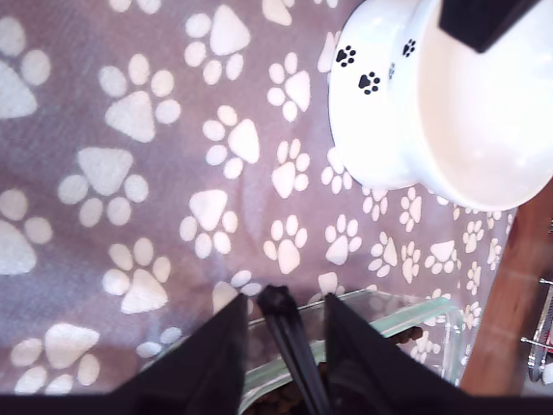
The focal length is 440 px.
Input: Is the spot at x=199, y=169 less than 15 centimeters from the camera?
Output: no
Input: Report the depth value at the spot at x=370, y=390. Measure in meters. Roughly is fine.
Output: 0.09 meters
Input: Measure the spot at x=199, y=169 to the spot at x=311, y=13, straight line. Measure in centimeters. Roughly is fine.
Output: 10 centimeters
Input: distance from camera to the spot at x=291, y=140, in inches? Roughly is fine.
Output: 9 inches
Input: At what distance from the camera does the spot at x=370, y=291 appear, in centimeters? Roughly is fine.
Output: 29 centimeters
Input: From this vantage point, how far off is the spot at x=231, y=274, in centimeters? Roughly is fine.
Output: 21 centimeters
